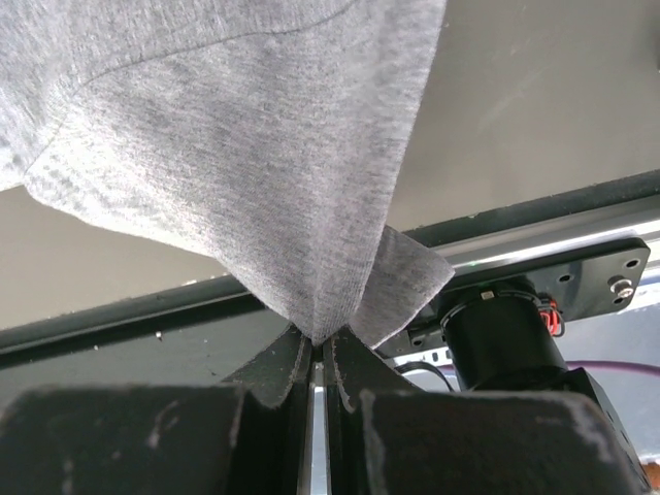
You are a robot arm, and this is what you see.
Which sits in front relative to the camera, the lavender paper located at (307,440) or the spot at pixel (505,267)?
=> no lavender paper in view
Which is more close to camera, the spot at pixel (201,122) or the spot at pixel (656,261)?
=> spot at pixel (201,122)
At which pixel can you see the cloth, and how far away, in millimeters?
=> (259,155), 169 mm
